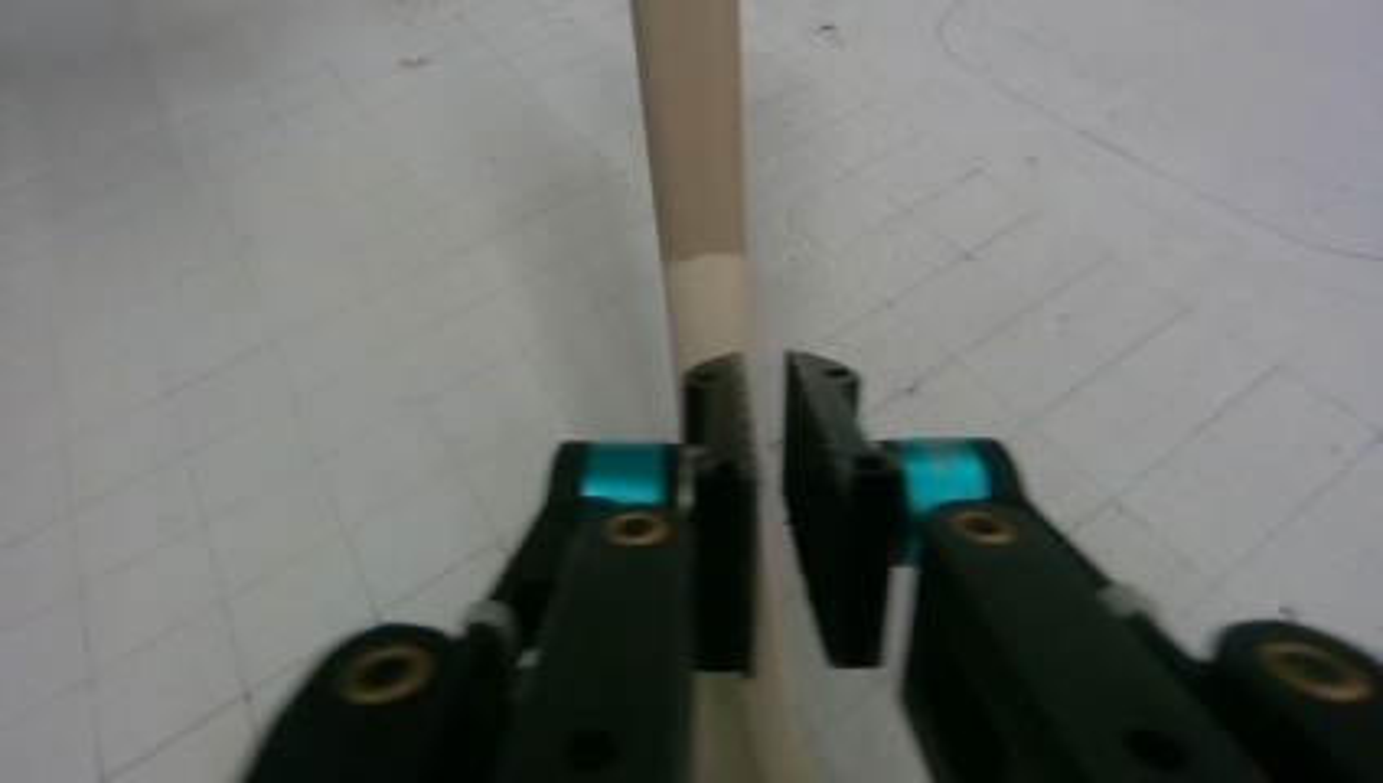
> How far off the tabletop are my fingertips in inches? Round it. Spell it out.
one inch
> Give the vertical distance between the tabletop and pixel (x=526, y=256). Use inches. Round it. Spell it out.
zero inches
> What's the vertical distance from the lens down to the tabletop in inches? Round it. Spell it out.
five inches
